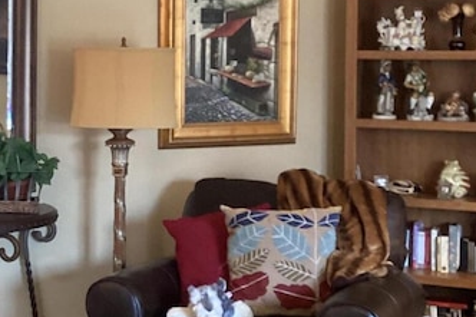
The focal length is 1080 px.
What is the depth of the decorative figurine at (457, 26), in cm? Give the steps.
Endpoints: (454, 2), (454, 50)
Physical span ≈ 20.9 cm
Span in the image = 50 − 2 = 48 px
Depth = focal length × physical span / span in the image = 1080 × 20.9 / 48 = 470.2 cm
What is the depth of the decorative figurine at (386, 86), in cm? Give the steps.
Endpoints: (387, 60), (384, 119)
Physical span ≈ 26.0 cm
Span in the image = √((387 − 384)² + (119 − 60)²) = 59 px
Depth = focal length × physical span / span in the image = 1080 × 26.0 / 59 = 475.9 cm
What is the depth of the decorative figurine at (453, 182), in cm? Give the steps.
Endpoints: (454, 159), (454, 200)
Physical span ≈ 17.4 cm
Span in the image = 200 − 159 = 41 px
Depth = focal length × physical span / span in the image = 1080 × 17.4 / 41 = 458.3 cm
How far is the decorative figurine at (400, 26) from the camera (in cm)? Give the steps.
Endpoints: (375, 28), (425, 28)
Physical span ≈ 21.4 cm
Span in the image = 425 − 375 = 50 px
Depth = focal length × physical span / span in the image = 1080 × 21.4 / 50 = 462.2 cm
